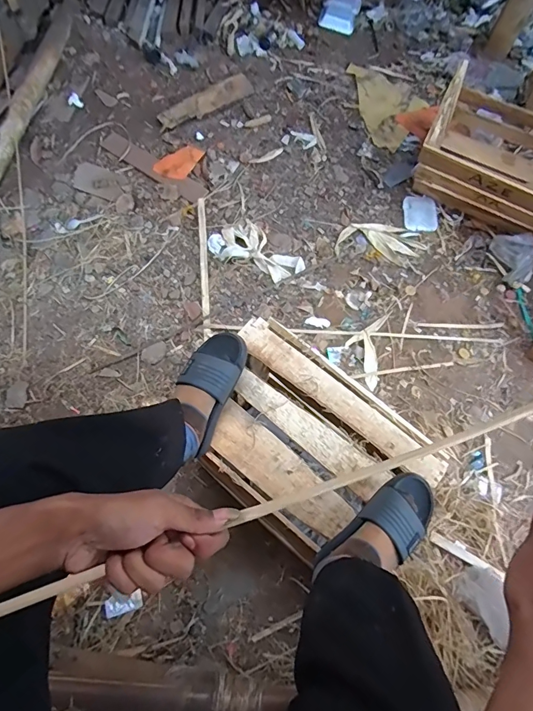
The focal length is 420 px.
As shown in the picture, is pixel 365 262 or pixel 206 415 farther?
pixel 365 262

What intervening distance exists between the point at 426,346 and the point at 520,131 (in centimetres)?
110.2

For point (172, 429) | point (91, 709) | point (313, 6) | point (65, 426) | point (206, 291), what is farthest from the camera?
point (313, 6)

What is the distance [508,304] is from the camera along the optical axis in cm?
152.8

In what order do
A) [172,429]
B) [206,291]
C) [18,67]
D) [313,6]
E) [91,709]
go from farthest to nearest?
1. [313,6]
2. [18,67]
3. [206,291]
4. [91,709]
5. [172,429]

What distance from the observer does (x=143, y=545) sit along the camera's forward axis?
1.018 ft

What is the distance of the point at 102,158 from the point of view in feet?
5.68

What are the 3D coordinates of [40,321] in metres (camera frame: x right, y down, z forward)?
(-0.785, -0.116, 1.429)

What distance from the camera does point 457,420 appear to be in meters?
1.32

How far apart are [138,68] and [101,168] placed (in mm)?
633

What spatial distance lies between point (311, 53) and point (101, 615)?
246.3 cm

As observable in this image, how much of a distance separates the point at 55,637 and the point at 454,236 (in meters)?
1.81

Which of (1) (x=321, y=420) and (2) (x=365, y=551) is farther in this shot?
(1) (x=321, y=420)

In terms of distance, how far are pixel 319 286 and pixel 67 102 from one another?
1452 mm

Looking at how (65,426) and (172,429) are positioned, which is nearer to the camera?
(65,426)

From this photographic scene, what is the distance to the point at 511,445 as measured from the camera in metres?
1.32

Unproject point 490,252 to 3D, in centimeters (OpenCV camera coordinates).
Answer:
(85.5, -39.3, 161.4)

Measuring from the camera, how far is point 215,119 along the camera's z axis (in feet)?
6.01

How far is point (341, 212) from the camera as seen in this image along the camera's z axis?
1.67 meters

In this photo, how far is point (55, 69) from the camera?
74.16 inches

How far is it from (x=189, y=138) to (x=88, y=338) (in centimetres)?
98.7

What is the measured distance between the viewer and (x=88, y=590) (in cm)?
107.5

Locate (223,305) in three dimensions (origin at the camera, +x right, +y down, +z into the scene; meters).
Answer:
(-0.149, -0.172, 1.443)
